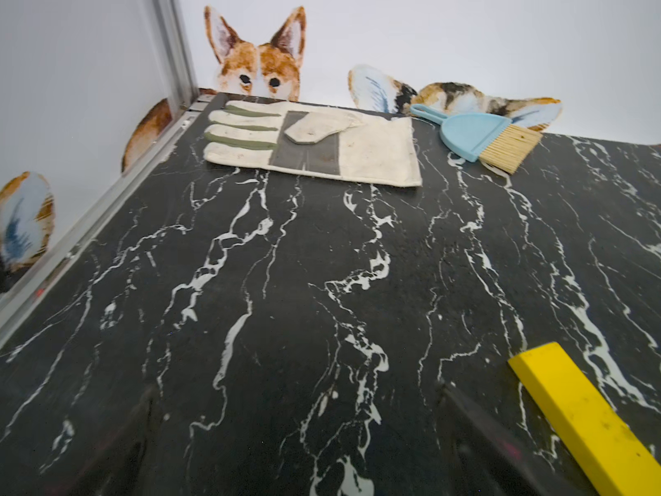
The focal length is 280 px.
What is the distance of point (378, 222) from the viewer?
0.861 ft

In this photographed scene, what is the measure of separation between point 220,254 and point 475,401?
0.653 ft

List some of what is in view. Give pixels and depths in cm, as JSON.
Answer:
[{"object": "yellow bar", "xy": [591, 421], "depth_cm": 16.7}]

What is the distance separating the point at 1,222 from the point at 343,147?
0.332 meters

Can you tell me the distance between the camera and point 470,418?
0.086 metres

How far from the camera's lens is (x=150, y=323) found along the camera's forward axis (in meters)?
0.180

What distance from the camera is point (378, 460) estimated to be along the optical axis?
15.3cm

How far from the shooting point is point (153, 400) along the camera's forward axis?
0.081 metres

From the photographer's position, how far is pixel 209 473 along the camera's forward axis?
0.138m

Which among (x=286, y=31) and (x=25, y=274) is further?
(x=286, y=31)

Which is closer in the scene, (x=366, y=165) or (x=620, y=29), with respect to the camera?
(x=366, y=165)

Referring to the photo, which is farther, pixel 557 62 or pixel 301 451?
pixel 557 62

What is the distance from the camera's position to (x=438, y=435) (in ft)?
0.540

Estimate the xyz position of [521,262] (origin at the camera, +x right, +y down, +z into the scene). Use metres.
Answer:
(0.158, 0.011, 0.250)

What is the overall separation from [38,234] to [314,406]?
0.302 meters

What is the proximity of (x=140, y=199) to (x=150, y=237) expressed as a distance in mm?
52

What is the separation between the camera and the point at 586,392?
176mm

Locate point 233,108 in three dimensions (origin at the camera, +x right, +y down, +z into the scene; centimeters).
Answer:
(-13.0, -17.4, 35.4)
